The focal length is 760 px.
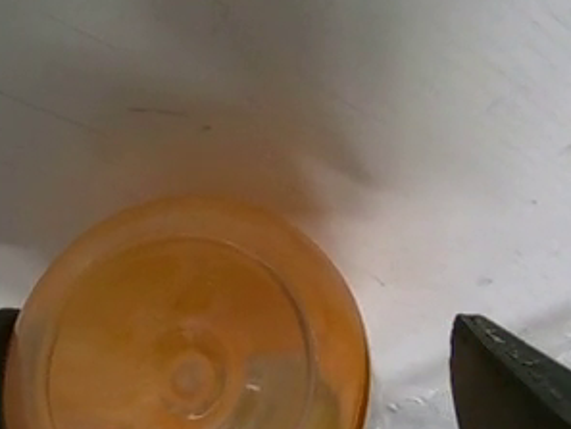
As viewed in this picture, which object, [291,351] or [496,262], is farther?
[496,262]

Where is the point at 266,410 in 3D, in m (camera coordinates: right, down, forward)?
(-0.003, 0.035, 0.132)

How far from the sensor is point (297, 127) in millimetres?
149

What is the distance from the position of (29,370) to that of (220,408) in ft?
0.112

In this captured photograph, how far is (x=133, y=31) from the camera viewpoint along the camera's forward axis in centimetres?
12.5

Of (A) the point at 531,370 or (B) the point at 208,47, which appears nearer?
(A) the point at 531,370

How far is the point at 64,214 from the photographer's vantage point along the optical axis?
15.8 centimetres

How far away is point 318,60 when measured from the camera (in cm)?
13.7

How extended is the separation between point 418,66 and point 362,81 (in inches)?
0.42

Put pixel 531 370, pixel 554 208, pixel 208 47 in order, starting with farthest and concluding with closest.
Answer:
pixel 554 208
pixel 208 47
pixel 531 370

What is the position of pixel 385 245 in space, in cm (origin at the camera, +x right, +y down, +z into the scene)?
(2.5, 0.8, 18.7)

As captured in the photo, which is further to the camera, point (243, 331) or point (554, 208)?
point (554, 208)

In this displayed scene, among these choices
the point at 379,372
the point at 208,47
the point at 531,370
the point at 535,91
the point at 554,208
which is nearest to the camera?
the point at 531,370

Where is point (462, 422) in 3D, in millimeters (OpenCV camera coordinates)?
(33, 39, 140)

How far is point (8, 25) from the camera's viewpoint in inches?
4.70

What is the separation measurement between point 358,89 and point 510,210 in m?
0.062

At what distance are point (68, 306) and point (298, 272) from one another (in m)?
0.042

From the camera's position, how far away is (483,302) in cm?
22.0

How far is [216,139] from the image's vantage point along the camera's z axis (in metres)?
0.148

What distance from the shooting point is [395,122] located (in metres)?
0.153

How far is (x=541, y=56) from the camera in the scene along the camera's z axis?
0.146 metres

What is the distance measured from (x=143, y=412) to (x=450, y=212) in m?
0.089

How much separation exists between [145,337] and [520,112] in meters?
0.088
